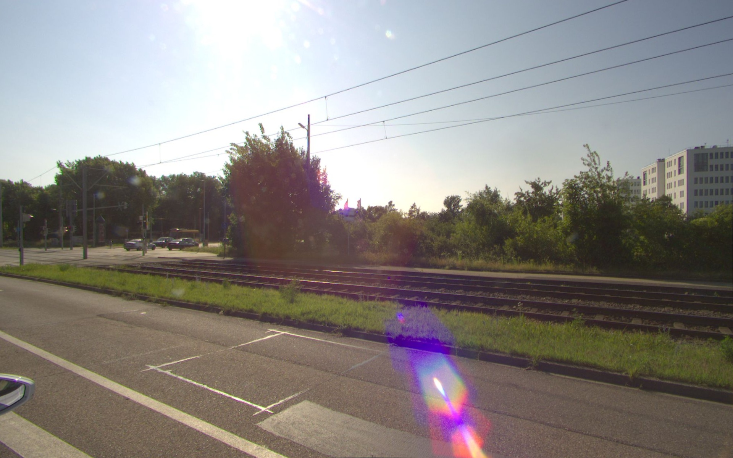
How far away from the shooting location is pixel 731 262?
50.5 ft

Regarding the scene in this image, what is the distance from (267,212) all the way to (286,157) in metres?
5.20

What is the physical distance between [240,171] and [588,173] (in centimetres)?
2689

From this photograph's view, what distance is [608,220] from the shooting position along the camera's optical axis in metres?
17.7

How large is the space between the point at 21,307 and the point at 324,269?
12.6 metres

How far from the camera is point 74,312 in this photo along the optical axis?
7.86 meters

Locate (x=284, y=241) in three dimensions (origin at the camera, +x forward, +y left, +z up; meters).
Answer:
(31.91, 6.98, -0.46)

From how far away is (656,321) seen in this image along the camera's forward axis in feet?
25.3

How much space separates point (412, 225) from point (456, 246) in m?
4.16

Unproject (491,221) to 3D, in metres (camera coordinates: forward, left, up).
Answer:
(24.03, -8.01, 0.86)

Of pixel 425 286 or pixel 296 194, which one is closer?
pixel 425 286

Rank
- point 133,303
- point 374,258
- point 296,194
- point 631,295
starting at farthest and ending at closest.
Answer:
point 296,194
point 374,258
point 631,295
point 133,303

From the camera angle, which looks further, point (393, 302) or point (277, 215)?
point (277, 215)

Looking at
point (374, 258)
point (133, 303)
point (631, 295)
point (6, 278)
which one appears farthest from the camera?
point (374, 258)

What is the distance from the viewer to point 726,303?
9.70 m

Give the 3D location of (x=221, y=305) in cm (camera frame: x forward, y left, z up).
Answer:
(822, 319, -147)

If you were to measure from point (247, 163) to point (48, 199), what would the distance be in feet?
244

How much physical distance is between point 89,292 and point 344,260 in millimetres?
16502

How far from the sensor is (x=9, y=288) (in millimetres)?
11216

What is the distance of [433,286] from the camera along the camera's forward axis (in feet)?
42.6

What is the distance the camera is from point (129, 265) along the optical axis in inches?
896

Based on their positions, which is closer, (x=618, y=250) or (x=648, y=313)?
(x=648, y=313)

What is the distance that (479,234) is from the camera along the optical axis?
24.4 m
